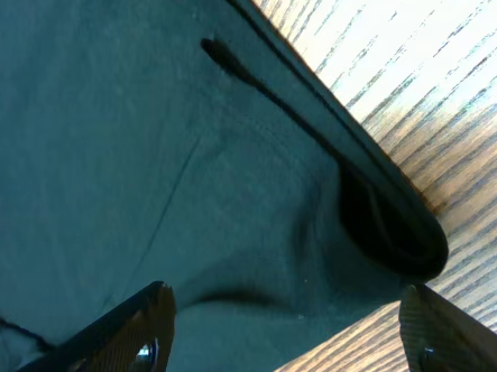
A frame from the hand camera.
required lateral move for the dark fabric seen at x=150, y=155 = left
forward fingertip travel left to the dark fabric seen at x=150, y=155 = 0.111 metres
